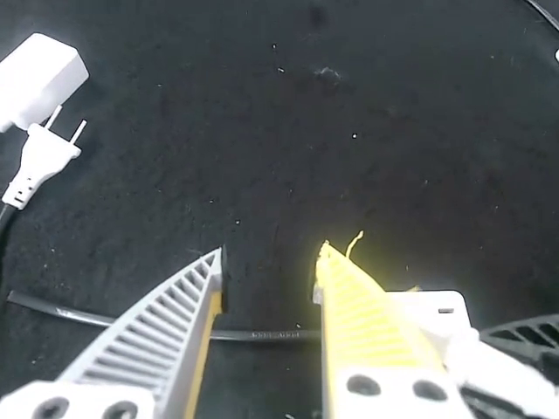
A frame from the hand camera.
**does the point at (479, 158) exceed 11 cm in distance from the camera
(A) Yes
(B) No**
A

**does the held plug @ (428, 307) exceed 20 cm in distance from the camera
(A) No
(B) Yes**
A

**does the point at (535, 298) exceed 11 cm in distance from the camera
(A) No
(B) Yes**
B

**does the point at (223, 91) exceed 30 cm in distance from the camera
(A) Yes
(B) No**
B

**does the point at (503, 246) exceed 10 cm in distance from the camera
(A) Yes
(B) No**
A

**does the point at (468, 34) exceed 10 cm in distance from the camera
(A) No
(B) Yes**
B

